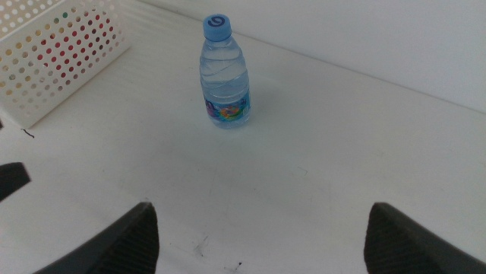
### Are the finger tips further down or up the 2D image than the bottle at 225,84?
down

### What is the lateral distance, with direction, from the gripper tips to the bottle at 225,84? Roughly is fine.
left 3 centimetres

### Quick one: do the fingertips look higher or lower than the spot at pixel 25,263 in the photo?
higher

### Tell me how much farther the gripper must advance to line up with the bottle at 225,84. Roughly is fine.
33 centimetres

